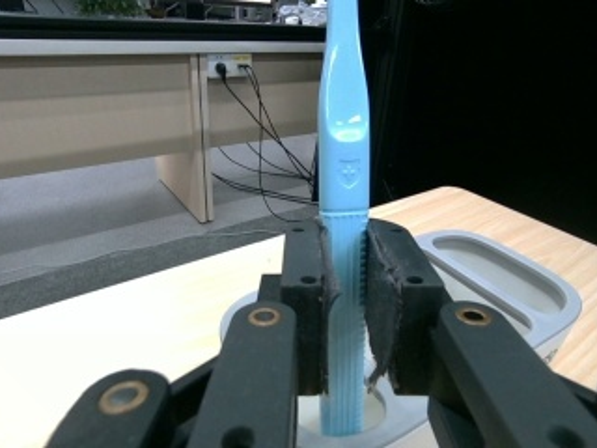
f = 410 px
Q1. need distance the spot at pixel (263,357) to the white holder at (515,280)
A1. 6.7 in.

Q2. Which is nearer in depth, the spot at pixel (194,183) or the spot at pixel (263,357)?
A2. The spot at pixel (263,357).

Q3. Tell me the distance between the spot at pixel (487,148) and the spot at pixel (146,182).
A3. 65.0 in.

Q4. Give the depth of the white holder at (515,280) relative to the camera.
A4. 7.5 in.

